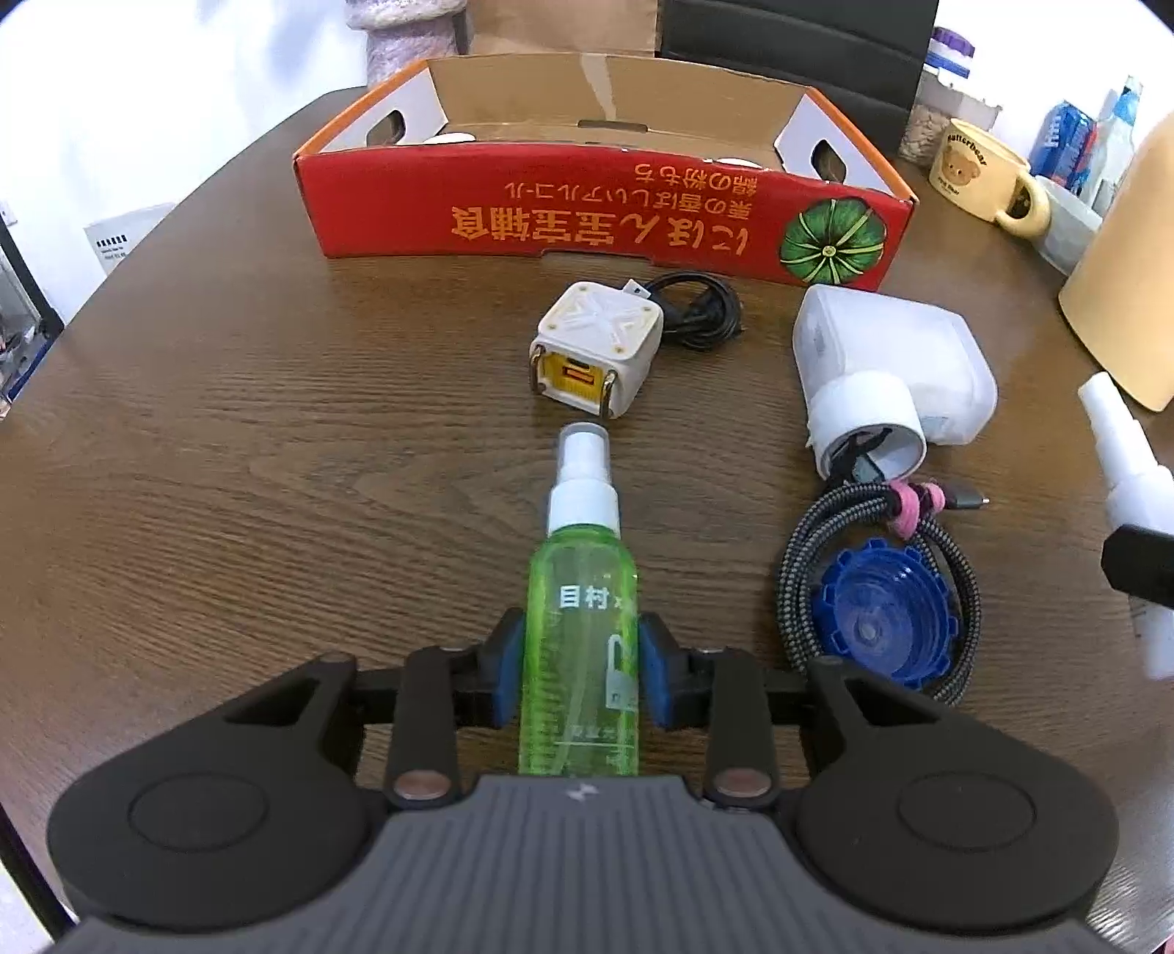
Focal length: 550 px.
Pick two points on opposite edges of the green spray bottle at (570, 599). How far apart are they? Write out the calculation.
Real size: about 2.8 cm
Opposite edges: (527, 599), (635, 599)
Size in pixels = 635 - 527 = 108 px
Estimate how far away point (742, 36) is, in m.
0.37
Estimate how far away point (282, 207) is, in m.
0.33
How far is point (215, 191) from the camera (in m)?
0.36
